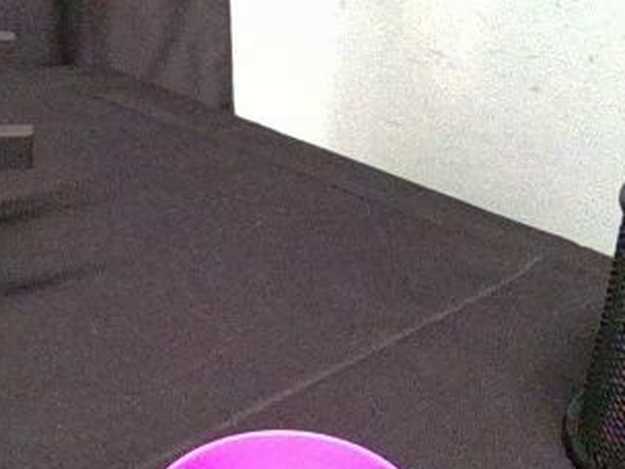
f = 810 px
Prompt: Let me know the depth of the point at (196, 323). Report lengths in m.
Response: About 0.380 meters.

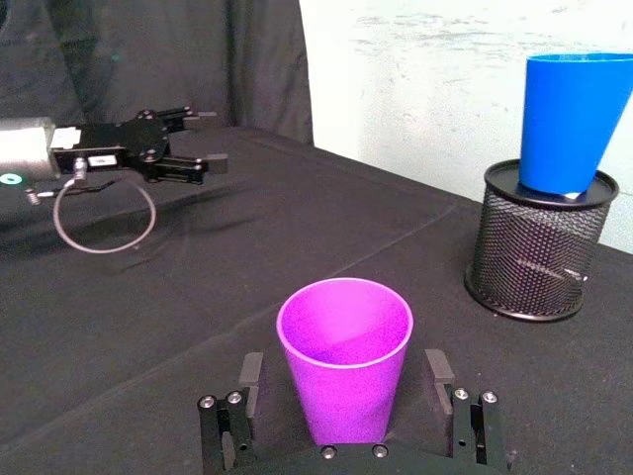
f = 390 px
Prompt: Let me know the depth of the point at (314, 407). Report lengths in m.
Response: About 0.189 meters.

